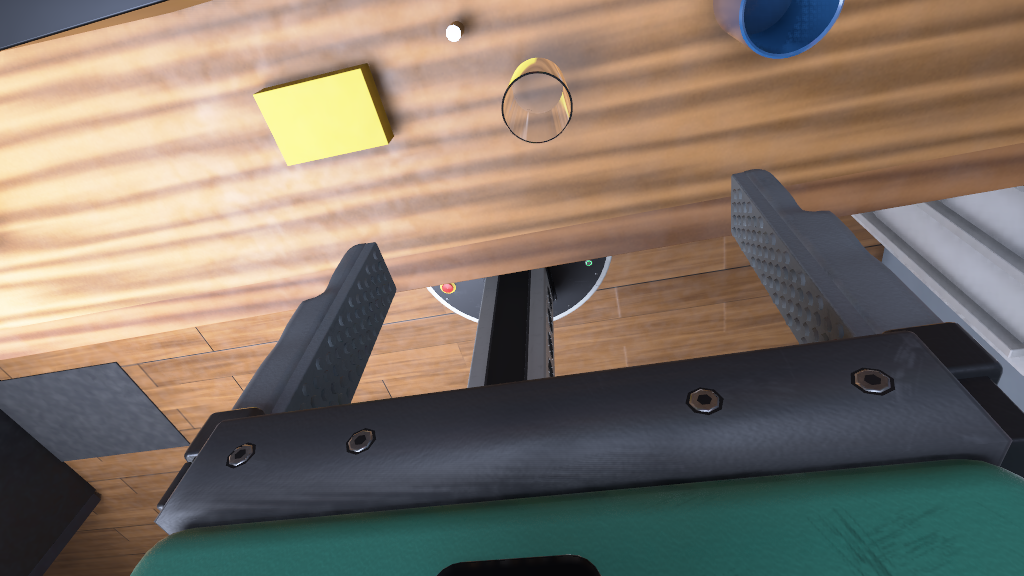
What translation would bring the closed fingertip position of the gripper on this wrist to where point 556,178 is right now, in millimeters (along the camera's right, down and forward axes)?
(44, -120, 475)

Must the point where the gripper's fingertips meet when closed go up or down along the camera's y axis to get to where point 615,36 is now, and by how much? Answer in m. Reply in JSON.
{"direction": "up", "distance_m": 0.250}

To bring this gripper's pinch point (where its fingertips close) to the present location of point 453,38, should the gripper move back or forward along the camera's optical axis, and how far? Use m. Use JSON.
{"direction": "forward", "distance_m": 0.363}

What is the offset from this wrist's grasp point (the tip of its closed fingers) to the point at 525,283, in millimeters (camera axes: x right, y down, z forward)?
(25, 4, 1228)

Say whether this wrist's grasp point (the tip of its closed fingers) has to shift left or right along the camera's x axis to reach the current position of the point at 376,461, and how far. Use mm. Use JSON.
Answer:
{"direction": "left", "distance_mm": 31}

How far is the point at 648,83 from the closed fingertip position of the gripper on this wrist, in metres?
0.478

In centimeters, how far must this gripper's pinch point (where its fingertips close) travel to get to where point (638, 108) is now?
48.0

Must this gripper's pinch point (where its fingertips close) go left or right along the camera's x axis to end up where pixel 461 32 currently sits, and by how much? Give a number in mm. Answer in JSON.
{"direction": "left", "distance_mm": 64}

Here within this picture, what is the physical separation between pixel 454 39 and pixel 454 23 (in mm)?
16

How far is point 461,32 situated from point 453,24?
0.42 inches

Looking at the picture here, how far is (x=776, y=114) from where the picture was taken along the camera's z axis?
0.581m

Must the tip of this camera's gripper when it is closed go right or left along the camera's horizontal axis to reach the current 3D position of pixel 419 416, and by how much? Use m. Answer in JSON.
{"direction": "left", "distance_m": 0.026}

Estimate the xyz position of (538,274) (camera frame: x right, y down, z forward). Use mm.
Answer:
(73, -37, 1414)

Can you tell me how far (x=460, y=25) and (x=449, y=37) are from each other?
0.019 m

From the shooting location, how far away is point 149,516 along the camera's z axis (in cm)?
285.3

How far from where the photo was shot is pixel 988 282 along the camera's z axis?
2.440 feet

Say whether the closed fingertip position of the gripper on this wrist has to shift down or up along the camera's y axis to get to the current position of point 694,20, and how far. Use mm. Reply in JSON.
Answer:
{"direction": "up", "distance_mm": 261}

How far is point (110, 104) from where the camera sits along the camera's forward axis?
2.008ft

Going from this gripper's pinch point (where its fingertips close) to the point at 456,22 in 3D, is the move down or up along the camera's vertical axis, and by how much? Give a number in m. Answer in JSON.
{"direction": "up", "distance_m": 0.260}

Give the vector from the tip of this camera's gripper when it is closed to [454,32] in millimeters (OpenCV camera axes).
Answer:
(-70, -244, 360)
